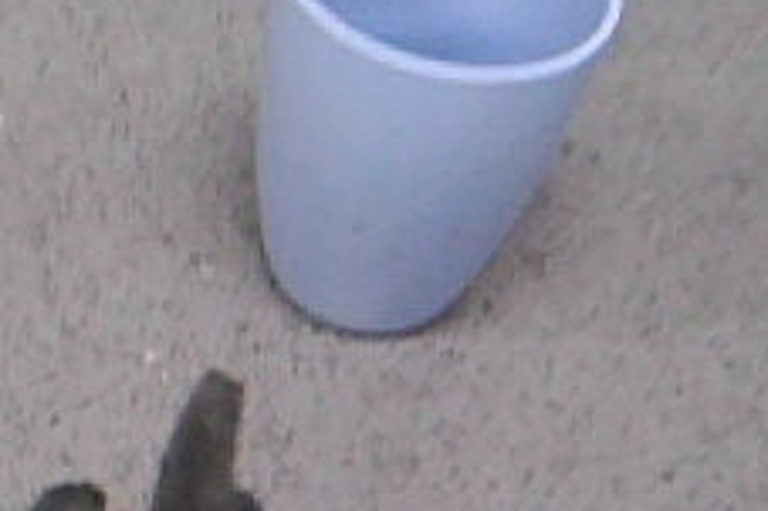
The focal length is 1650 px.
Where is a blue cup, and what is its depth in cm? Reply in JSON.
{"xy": [444, 15], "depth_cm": 42.8}
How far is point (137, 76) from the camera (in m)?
0.49
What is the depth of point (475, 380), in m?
0.43
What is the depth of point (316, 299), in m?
0.43
